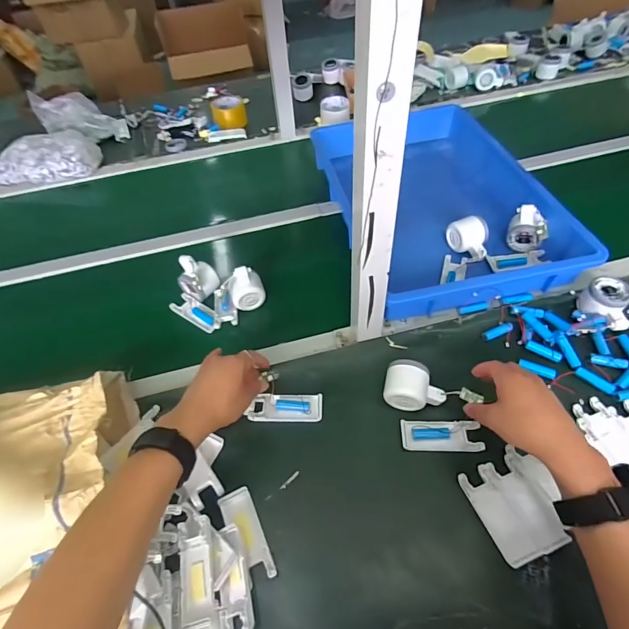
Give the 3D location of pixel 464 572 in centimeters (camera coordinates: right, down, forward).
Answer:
(16.8, 29.0, 43.1)

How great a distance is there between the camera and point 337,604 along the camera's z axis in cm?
42.3

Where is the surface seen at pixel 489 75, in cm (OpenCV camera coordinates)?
(54.7, -74.9, 120.1)

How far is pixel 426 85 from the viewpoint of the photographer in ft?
4.141

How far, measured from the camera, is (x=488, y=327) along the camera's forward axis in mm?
630

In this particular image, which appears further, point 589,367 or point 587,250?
point 587,250

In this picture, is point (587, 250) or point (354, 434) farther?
point (587, 250)

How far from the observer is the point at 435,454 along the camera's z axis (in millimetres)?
507

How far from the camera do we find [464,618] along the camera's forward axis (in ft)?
1.332

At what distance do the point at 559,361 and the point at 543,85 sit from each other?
1.077 metres

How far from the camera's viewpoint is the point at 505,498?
0.471 m

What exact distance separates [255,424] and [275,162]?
89.1 centimetres

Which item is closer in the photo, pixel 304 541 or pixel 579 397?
pixel 304 541

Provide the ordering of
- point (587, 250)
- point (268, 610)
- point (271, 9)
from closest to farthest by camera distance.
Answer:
1. point (268, 610)
2. point (587, 250)
3. point (271, 9)

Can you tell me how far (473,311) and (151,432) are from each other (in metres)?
0.529

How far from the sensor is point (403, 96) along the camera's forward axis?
331mm

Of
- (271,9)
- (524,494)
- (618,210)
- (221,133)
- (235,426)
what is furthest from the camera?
(618,210)

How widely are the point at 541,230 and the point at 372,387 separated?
42.1 cm

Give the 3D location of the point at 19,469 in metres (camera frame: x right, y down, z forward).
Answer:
(-0.354, 0.185, 0.461)

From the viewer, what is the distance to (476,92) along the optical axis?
1.227 m

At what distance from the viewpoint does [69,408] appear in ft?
1.683

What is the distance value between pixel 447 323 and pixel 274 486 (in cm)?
36.9

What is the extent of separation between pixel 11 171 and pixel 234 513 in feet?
3.735
